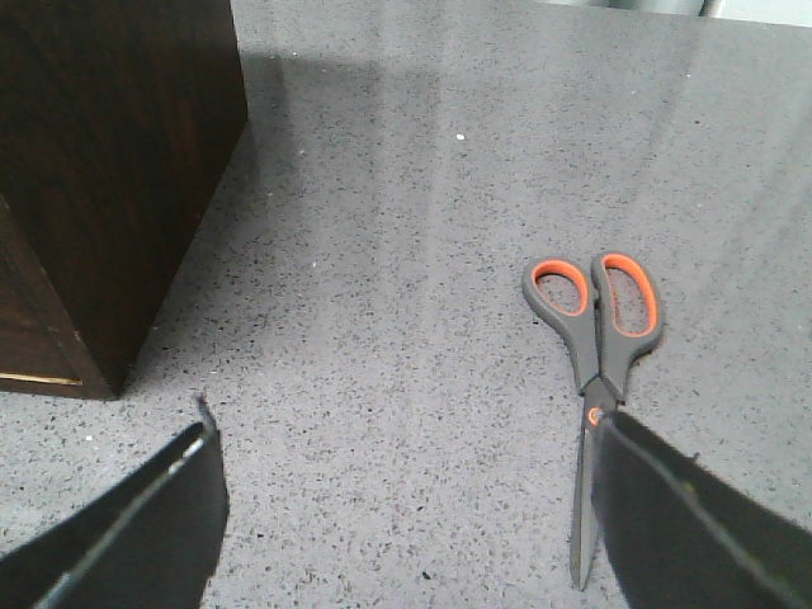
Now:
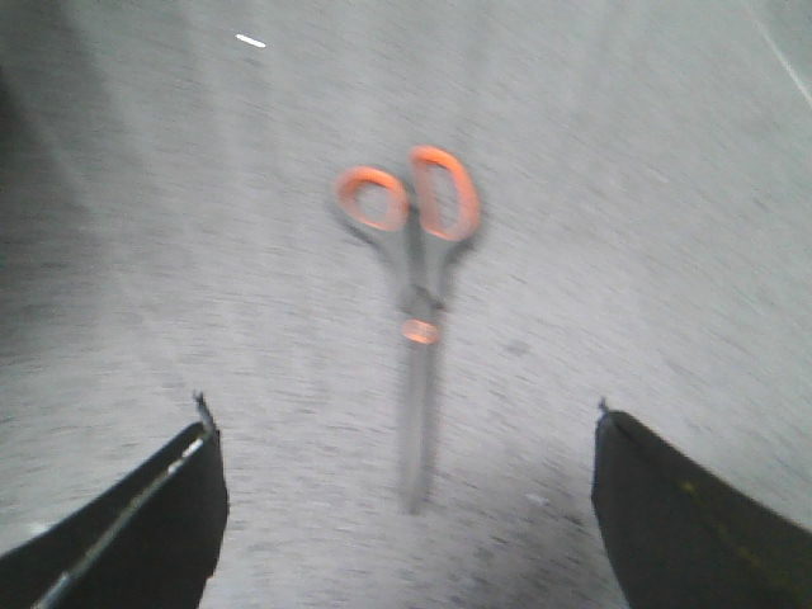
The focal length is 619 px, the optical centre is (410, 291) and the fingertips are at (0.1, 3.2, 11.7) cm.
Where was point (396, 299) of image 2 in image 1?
[578, 385]
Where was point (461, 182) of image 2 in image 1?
[643, 288]
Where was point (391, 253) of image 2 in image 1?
[574, 341]
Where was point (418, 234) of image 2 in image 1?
[601, 328]
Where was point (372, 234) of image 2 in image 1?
[559, 319]
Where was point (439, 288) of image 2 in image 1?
[622, 386]
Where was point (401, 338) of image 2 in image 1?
[578, 421]
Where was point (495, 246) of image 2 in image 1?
[674, 357]
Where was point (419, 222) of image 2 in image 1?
[602, 318]
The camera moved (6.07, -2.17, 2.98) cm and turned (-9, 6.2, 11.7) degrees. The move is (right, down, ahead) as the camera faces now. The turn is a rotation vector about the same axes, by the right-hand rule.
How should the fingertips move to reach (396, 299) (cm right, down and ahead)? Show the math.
Match in image 1: (578, 385)
Lens distortion: small
Corrected for the turn = (578, 385) rotated by (9, -6.2, -11.7) degrees = (512, 258)
Parallax in x = 512 − 396 = 116 px
Pixels from centre = 512 − 410 = 102 px
Depth = (focal length × move right − pixels from centre × move ahead) / parallax = (619 × 6.07 − 102 × 2.98) / 116 = (3757.33 − 303.96) / 116 = 3453.37 / 116 = 29.8 cm
Right of the camera = (x − centre x) × depth / focal length = (396 − 410) × 29.8 / 619 = -0.7 cm
Down from the camera = (y − centre y) × depth / focal length = (299 − 291) × 29.8 / 619 = 0.4 cm
Offset = (right, down, depth) − fingertips = (-0.7, 0.4, 29.8) − (0.1, 3.2, 11.7) = (-0.8, -2.8, 18.1) cm
Would the fingertips close on that exact spot? no
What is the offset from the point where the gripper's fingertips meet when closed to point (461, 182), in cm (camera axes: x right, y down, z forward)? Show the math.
Match in image 1: (643, 288)
Lens distortion: small
Corrected for the turn = (643, 288) rotated by (9, -6.2, -11.7) degrees = (558, 152)
Parallax in x = 558 − 461 = 97 px
Pixels from centre = 558 − 410 = 148 px
Depth = (focal length × move right − pixels from centre × move ahead) / parallax = (619 × 6.07 − 148 × 2.98) / 97 = (3757.33 − 441.04) / 97 = 3316.29 / 97 = 34.2 cm
Right of the camera = (x − centre x) × depth / focal length = (461 − 410) × 34.2 / 619 = 2.8 cm
Down from the camera = (y − centre y) × depth / focal length = (182 − 291) × 34.2 / 619 = -6.0 cm
Offset = (right, down, depth) − fingertips = (2.8, -6.0, 34.2) − (0.1, 3.2, 11.7) = (2.7, -9.2, 22.5) cm
Would the fingertips close on that exact spot? no
